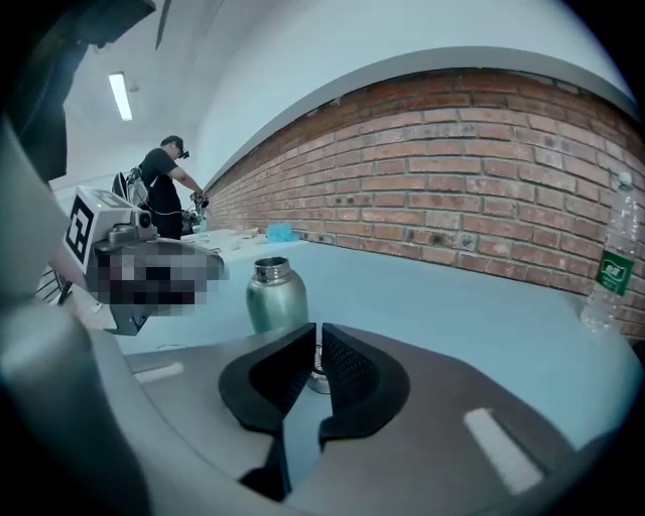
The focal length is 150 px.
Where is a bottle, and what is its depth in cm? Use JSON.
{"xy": [276, 292], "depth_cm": 14.2}
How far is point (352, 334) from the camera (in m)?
0.089
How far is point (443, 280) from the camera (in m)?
0.326
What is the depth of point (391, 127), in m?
0.406
